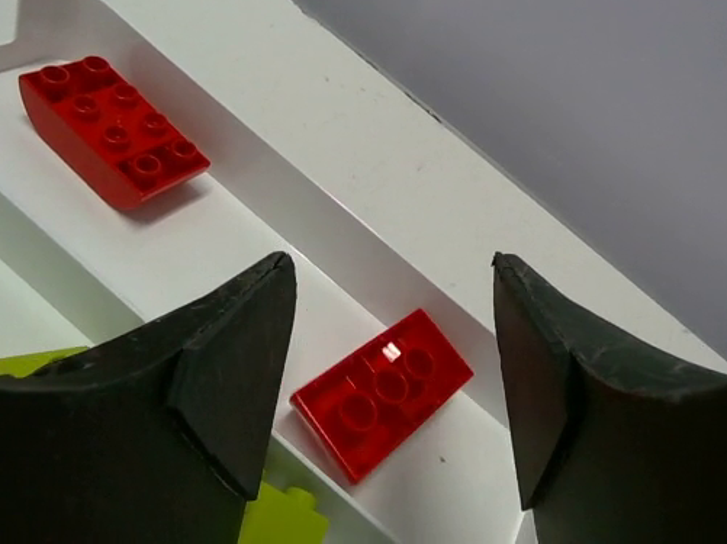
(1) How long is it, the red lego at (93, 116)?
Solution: 6.2 cm.
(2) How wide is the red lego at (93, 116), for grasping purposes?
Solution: Looks like 3.5 cm.
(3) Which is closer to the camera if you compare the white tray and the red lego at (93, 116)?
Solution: the white tray
